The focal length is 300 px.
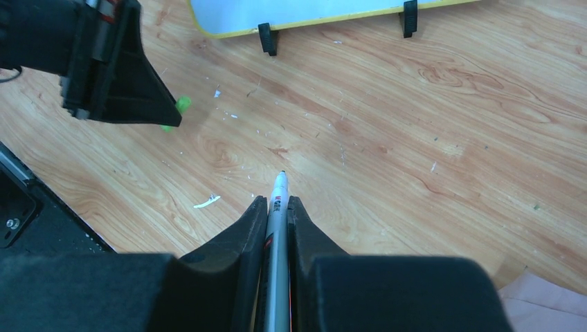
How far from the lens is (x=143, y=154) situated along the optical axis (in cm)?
37.4

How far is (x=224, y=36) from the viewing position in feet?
1.18

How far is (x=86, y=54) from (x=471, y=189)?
337mm

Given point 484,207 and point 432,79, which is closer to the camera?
point 484,207

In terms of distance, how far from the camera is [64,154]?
40.5cm

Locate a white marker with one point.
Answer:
[280,185]

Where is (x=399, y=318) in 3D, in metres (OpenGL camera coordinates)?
(0.011, -0.016, -0.031)

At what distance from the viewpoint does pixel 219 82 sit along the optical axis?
0.38 m

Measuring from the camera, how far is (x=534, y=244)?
0.26 meters

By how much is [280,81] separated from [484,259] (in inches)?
10.93

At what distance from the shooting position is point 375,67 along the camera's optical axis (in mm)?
333

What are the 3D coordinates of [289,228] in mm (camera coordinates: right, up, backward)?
(0, -23, -107)

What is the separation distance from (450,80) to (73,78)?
33.9cm

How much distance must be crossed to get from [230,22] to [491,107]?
298 millimetres

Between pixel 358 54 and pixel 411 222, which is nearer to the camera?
pixel 411 222

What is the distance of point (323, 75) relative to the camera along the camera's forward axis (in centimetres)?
34.6

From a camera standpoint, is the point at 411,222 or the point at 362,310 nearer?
the point at 362,310

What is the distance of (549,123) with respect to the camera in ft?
0.91
